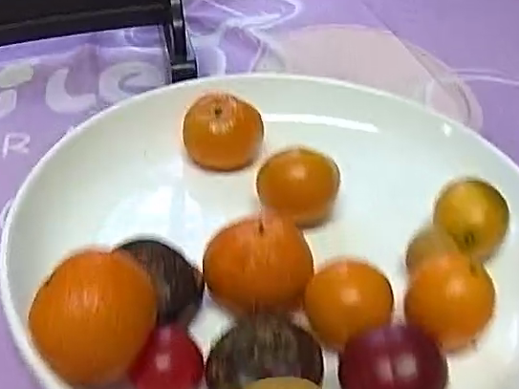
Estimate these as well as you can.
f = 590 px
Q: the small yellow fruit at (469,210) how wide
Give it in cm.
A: 3.6 cm.
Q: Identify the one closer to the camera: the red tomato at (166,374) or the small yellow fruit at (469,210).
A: The red tomato.
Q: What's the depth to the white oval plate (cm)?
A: 29.0 cm.
